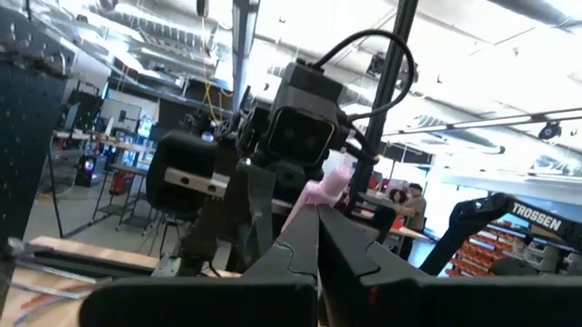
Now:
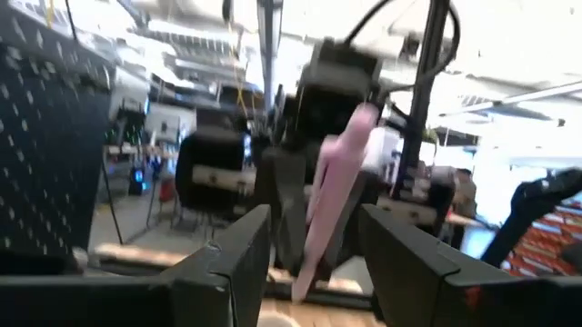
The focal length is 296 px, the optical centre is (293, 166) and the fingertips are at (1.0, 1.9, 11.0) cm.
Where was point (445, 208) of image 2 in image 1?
[387, 227]
